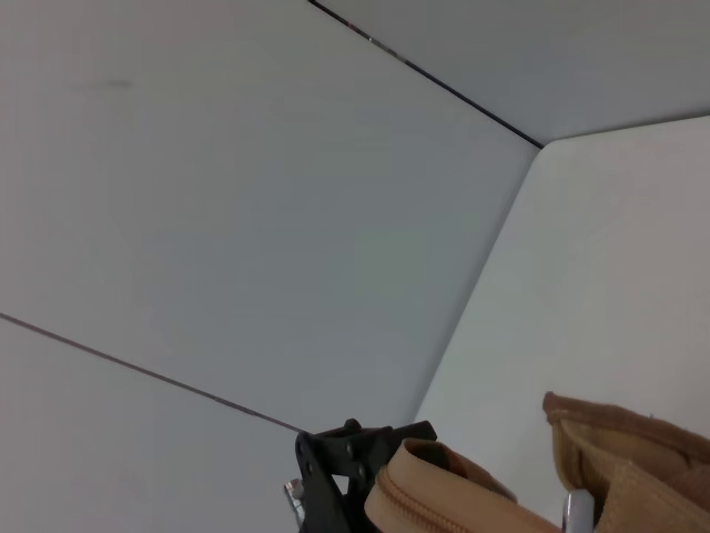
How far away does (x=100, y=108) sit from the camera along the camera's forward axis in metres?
0.625

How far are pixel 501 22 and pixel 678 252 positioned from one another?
0.761 feet

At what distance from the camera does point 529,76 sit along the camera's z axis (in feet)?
2.051

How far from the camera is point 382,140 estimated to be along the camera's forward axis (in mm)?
713

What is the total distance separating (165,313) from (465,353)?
1.006 feet

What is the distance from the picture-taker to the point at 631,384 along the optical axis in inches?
19.12

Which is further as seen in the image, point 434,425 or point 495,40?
point 434,425

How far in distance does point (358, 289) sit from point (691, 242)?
335 mm

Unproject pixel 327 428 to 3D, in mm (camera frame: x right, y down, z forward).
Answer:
(-37, 172, 725)

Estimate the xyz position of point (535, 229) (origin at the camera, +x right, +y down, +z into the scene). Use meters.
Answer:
(0.178, -0.040, 0.693)

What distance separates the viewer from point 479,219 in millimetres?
757

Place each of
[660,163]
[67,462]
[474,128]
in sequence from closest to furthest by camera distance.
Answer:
1. [660,163]
2. [67,462]
3. [474,128]

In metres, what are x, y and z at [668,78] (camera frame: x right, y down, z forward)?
(0.238, -0.147, 0.527)

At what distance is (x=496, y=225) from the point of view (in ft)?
2.506

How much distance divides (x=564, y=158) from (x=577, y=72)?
138 mm

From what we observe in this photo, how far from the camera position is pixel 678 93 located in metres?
0.541

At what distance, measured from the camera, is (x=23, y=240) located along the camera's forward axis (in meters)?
0.617

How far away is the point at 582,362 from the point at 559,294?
0.084 meters

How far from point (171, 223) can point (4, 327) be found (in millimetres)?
174

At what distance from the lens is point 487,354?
0.666 metres

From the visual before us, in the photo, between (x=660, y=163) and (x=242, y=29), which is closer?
(x=660, y=163)

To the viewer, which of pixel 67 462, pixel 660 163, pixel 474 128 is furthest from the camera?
pixel 474 128
